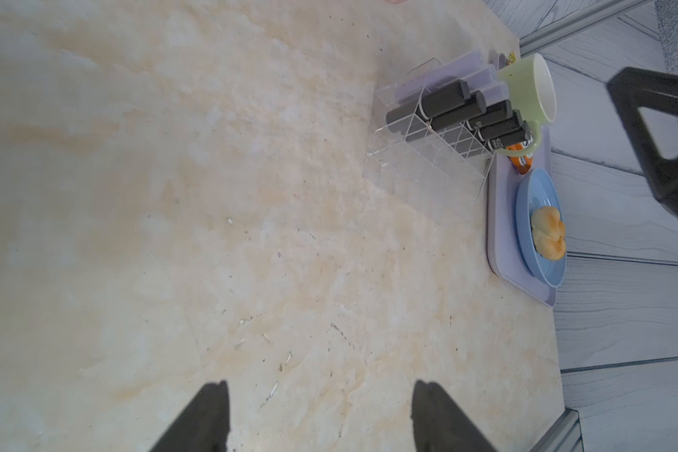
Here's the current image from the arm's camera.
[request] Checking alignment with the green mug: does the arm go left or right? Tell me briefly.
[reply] Right, as far as I can tell.
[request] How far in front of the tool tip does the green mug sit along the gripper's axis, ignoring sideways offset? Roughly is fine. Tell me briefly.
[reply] About 353 millimetres, forward only.
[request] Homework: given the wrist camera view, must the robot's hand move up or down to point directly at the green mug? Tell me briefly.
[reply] Go up to aim at the green mug.
